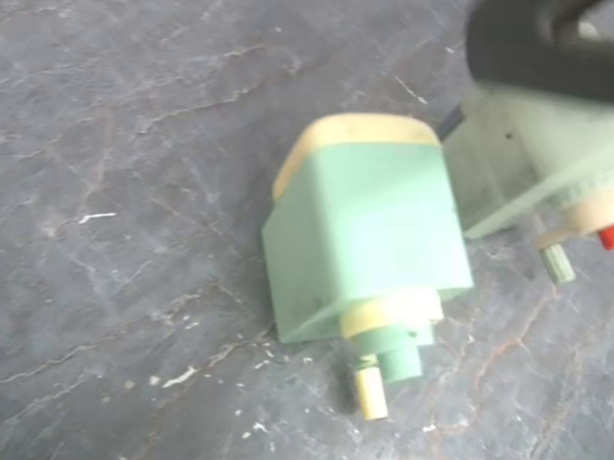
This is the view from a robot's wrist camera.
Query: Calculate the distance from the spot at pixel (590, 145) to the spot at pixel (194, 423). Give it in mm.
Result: 192
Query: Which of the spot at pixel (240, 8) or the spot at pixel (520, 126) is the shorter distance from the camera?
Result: spot at pixel (520, 126)
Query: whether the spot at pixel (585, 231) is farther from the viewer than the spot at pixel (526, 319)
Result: No.
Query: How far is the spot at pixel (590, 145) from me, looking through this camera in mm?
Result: 199
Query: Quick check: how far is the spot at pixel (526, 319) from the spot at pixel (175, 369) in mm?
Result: 189
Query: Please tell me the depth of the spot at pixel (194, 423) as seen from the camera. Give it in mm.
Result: 187
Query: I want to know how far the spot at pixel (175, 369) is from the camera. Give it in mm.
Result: 192
